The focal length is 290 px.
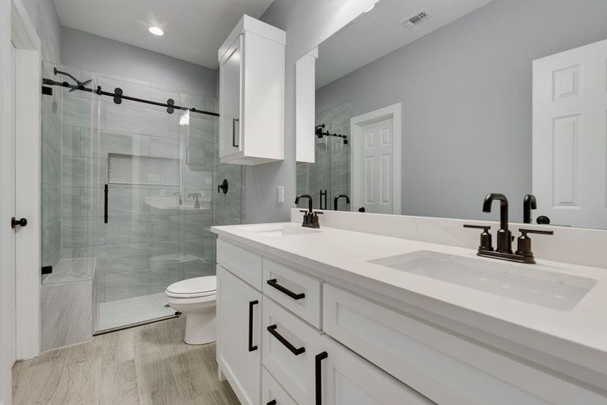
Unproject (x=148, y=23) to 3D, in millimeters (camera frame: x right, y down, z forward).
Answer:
(-1346, -1559, 2527)

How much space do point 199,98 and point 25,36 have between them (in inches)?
54.5

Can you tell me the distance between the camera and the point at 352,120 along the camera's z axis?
1.47m

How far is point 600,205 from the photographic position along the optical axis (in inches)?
28.2

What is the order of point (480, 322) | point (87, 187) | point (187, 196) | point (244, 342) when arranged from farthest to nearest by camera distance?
point (187, 196), point (87, 187), point (244, 342), point (480, 322)

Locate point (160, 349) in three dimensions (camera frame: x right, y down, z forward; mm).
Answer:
(-966, 992, 1973)

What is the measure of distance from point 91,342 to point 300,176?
1.87m

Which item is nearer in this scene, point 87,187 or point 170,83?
point 87,187

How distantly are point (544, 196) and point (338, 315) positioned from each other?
2.24 feet

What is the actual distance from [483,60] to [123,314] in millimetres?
2969

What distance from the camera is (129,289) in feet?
9.13

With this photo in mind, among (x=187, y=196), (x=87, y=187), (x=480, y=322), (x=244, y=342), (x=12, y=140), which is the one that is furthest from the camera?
(x=187, y=196)

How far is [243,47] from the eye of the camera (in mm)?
1877

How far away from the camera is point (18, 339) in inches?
72.8

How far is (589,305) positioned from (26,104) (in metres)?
2.75

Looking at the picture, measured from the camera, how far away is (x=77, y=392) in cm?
154

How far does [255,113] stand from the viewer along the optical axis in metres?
1.91

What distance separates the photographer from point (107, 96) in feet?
8.61

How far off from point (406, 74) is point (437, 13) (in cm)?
23

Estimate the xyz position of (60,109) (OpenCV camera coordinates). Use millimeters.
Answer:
(-1909, -734, 2314)

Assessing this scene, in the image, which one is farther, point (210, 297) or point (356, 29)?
point (210, 297)

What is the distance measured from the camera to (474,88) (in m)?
0.97

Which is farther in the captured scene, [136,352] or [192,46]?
[192,46]
